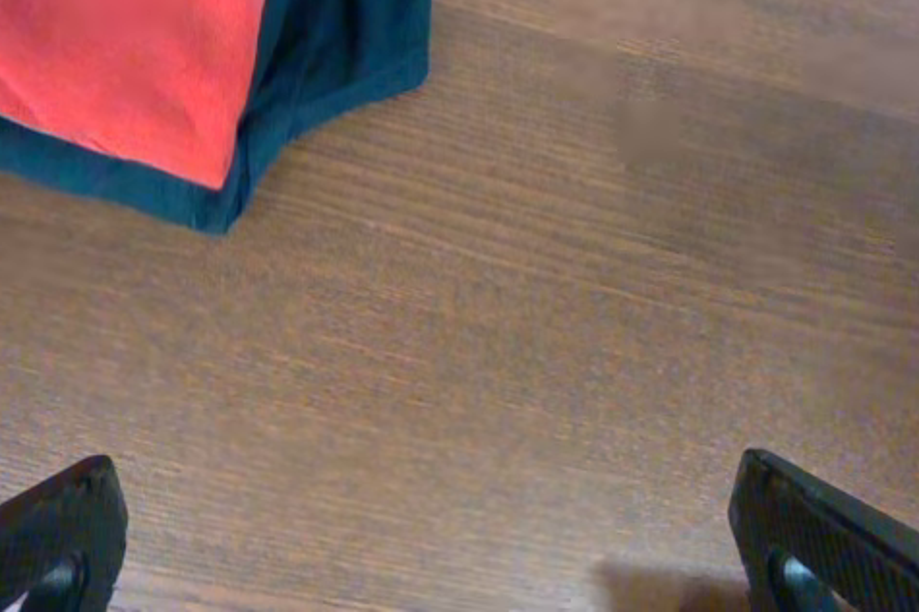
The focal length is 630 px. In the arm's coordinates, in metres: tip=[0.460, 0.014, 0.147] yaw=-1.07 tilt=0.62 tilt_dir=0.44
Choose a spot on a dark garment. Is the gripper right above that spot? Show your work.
Dark garment: at (347, 4)
Going straight down, the gripper lands at: (410, 411)
Error right in the picture ≈ -0.029 m
Error up in the picture ≈ 0.161 m
Picture right, in the arm's axes = (cos(yaw), sin(yaw)) = (cos(-1.07), sin(-1.07)) = (0.480, -0.877)
Picture up, in the arm's axes = (-sin(yaw), cos(yaw)) = (0.877, 0.480)
Move = error right * picture right + error up * picture up = -0.029 * (0.480, -0.877) + 0.161 * (0.877, 0.480) = (0.127, 0.103) m
Goal = tip + move = (0.460, 0.014) + (0.127, 0.103) = (0.587, 0.117) m
Length of the move = sqrt(0.127^2 + 0.103^2) = 0.164 m
Lined up (within 0.02 m)? 0.164 >= 0.02, so no
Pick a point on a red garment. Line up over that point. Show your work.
Red garment: at (76, 18)
Going straight down, the gripper lands at: (410, 411)
Error right in the picture ≈ -0.090 m
Error up in the picture ≈ 0.105 m
Picture right, in the arm's axes = (cos(yaw), sin(yaw)) = (cos(-1.07), sin(-1.07)) = (0.480, -0.877)
Picture up, in the arm's axes = (-sin(yaw), cos(yaw)) = (0.877, 0.480)
Move = error right * picture right + error up * picture up = -0.090 * (0.480, -0.877) + 0.105 * (0.877, 0.480) = (0.049, 0.129) m
Goal = tip + move = (0.460, 0.014) + (0.049, 0.129) = (0.509, 0.143) m
Length of the move = sqrt(0.049^2 + 0.129^2) = 0.138 m
Already lined up (within 0.02 m)? 0.138 >= 0.02, so no
